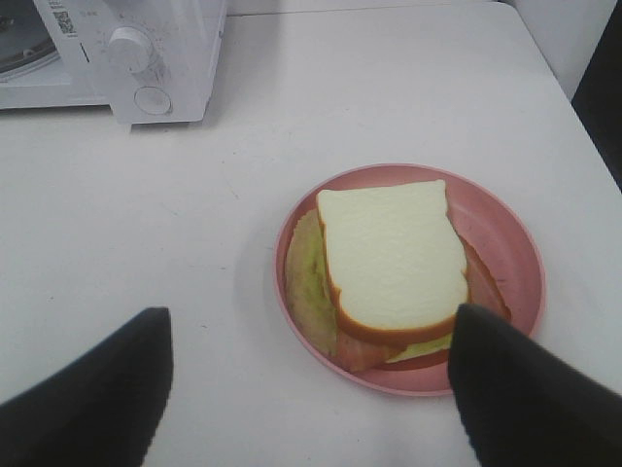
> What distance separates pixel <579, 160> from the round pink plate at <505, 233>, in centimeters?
about 15 centimeters
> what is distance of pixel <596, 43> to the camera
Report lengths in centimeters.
about 55 centimeters
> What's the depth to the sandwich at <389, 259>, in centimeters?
about 36 centimeters
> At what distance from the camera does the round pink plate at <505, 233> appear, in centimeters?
about 41 centimeters
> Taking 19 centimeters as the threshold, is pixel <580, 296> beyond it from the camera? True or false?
true
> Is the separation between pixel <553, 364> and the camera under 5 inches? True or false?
true
